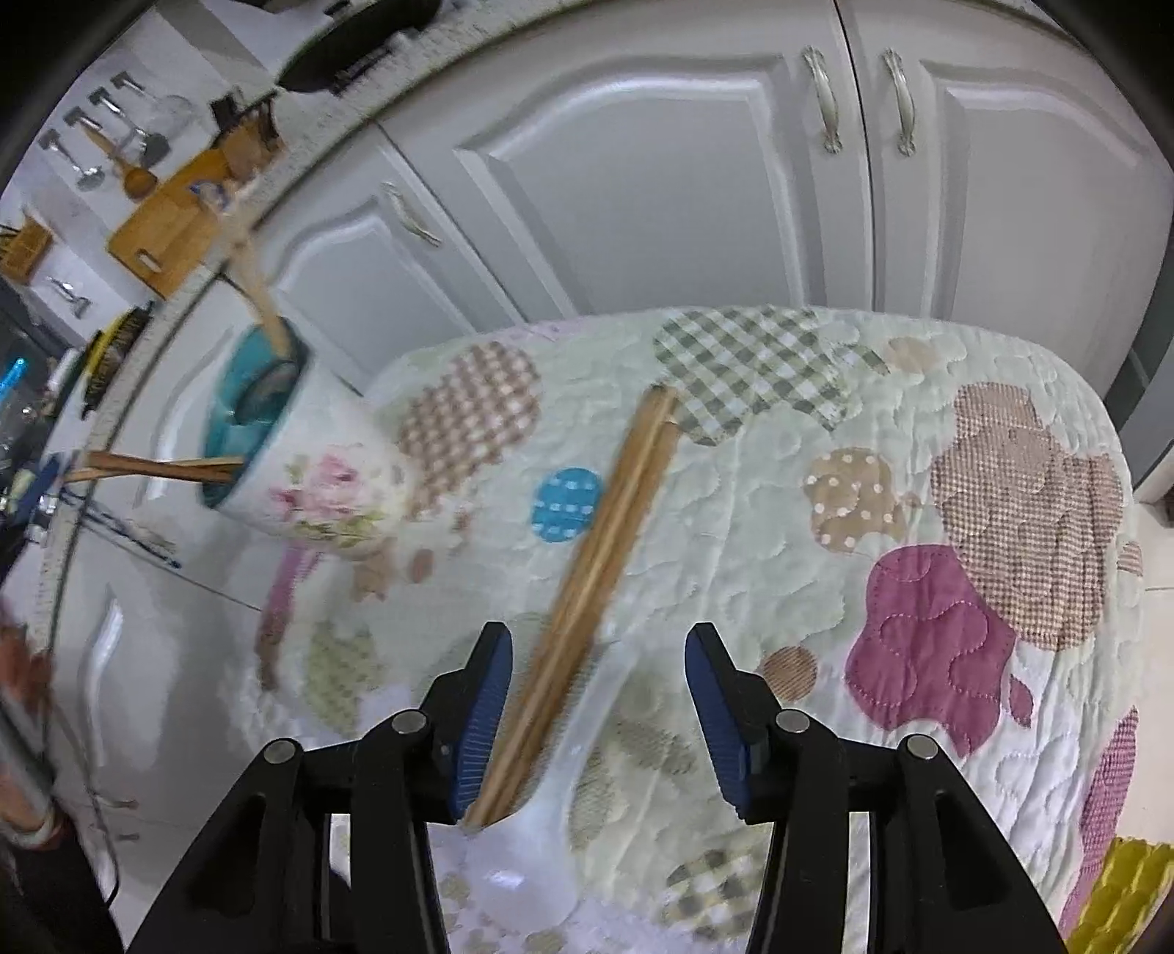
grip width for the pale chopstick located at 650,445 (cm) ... 2.1
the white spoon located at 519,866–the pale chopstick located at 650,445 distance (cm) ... 20.5
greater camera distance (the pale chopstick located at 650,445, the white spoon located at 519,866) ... pale chopstick
